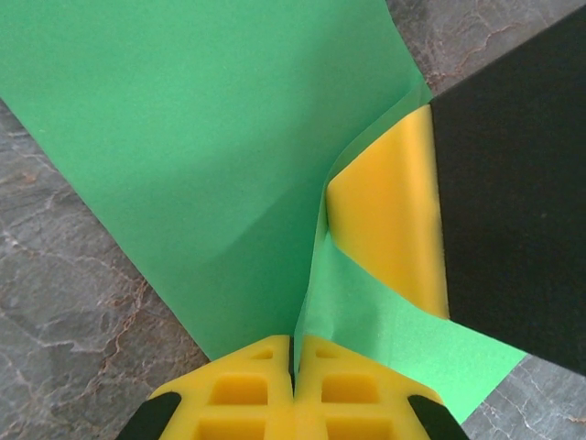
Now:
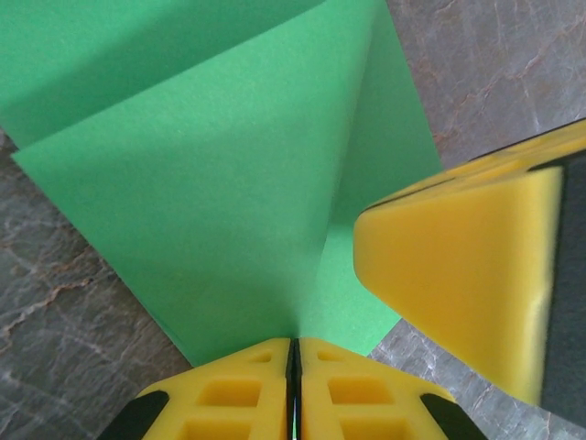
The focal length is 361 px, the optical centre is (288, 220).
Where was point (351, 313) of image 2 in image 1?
hidden
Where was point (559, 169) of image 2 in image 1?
moved
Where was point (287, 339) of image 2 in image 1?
on the gripper
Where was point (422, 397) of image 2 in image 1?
on the gripper
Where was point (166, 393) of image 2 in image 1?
on the gripper
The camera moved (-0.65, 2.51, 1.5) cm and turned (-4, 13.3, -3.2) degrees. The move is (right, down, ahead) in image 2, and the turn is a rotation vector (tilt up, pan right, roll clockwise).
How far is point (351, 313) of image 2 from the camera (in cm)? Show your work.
In image 1: hidden, so can't triangulate
Depth by eye ~ 10.3 cm
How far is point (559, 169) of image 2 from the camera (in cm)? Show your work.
In image 1: it moved, so can't triangulate
Depth by eye ~ 4.7 cm
